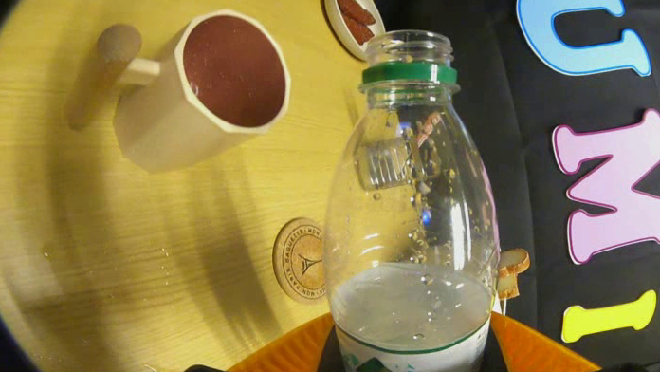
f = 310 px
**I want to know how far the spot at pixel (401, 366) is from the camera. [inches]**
3.4

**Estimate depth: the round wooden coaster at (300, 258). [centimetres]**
33.0

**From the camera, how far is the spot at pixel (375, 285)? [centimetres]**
9.4

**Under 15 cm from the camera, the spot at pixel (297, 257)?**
no

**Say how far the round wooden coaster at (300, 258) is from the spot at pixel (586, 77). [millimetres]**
655

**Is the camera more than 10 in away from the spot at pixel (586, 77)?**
yes

